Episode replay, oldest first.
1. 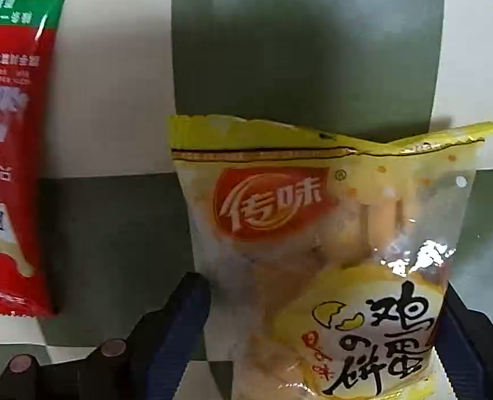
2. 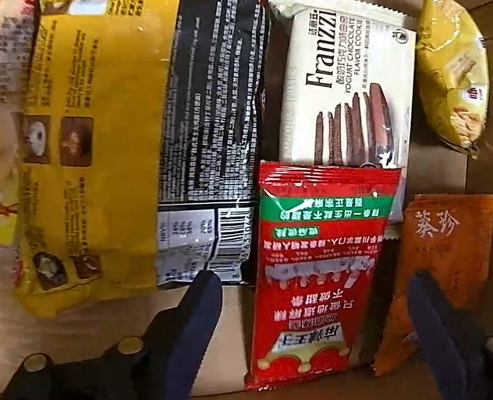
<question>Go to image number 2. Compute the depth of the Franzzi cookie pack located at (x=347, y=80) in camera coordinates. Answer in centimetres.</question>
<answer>13.6 centimetres, roughly.</answer>
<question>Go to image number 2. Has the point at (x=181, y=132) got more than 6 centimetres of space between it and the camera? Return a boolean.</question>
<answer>True</answer>
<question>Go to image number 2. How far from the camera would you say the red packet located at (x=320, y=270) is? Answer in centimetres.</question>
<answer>Roughly 15.0 centimetres from the viewpoint.</answer>
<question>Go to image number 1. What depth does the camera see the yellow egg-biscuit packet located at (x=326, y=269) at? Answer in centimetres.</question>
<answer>Somewhere near 8.8 centimetres.</answer>
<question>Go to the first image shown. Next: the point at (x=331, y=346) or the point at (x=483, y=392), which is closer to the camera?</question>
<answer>Going with the point at (x=483, y=392).</answer>
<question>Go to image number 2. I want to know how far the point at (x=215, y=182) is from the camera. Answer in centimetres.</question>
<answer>The point at (x=215, y=182) sits about 13.5 centimetres away.</answer>
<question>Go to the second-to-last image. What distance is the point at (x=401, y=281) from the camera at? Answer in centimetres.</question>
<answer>Depth: 8.3 centimetres.</answer>
